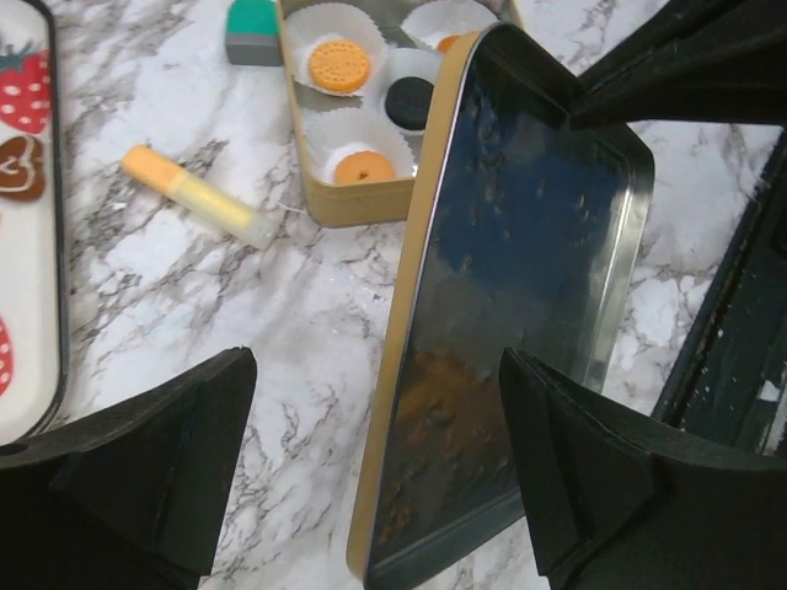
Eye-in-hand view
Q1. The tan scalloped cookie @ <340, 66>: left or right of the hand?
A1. left

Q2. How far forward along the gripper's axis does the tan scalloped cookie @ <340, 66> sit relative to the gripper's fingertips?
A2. about 0.304 meters

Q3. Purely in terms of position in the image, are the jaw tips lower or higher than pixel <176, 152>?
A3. lower

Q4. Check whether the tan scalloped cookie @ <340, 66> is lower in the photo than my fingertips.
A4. no

